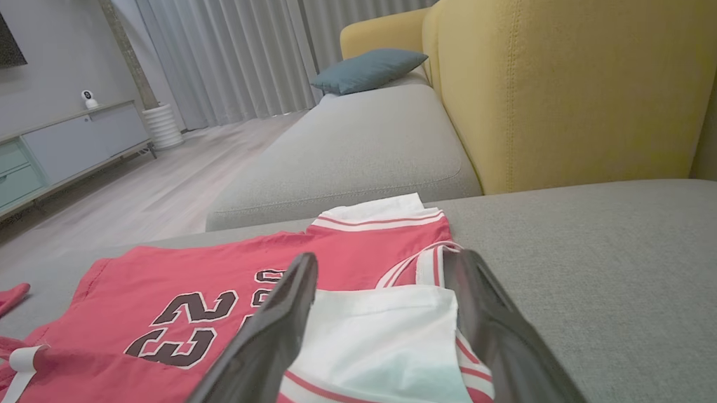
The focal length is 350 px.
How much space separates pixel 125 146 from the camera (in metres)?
2.823

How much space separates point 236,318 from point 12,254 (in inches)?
85.61

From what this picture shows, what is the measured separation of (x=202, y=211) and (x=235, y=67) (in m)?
2.615

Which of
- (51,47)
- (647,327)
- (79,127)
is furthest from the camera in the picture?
(51,47)

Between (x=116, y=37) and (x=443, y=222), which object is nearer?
(x=443, y=222)

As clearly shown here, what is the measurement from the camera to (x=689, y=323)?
0.203 meters

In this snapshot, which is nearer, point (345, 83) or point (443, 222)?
point (443, 222)

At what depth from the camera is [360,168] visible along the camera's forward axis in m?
0.692

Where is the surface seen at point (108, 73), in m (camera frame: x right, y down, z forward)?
(-2.156, -1.098, 3.175)

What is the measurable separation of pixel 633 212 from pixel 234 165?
91.51 inches

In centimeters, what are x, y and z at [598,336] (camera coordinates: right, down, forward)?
(15.9, 8.9, 20.9)

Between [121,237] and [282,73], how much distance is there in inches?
104.50

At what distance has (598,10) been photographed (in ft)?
1.406

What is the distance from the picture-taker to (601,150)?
495mm

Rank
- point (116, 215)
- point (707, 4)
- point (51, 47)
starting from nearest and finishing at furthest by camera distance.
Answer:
1. point (707, 4)
2. point (116, 215)
3. point (51, 47)

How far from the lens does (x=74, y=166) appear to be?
2368 mm

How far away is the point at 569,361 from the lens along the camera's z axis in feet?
0.652

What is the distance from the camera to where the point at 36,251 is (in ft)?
5.589

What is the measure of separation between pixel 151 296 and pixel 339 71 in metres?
1.596

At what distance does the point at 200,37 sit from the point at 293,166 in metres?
3.688

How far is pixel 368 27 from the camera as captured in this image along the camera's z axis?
274.3 cm

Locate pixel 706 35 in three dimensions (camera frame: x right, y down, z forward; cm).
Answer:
(45.2, -21.9, 42.0)

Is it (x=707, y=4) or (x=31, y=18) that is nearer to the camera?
(x=707, y=4)
